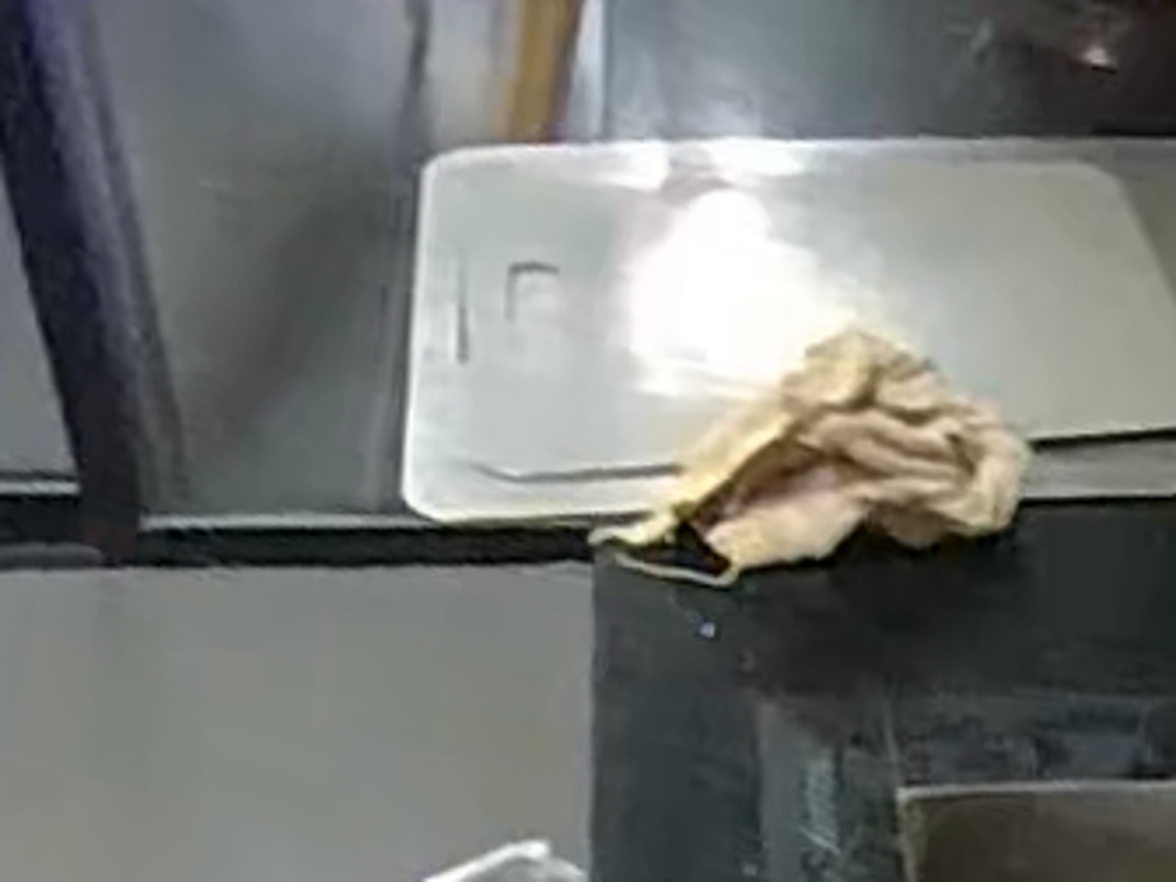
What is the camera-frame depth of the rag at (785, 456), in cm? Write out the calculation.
Edges: (599, 534), (1027, 462)
Real size across the line of sight ≈ 17.4 cm
Apparent size = sqrt((1027 - 599)^2 + (534 - 462)^2) = 434 px
Focal length ≈ 2070 px
Depth = focal length * real size / apparent size = 2070 * 17.4 / 434 = 83.0 cm
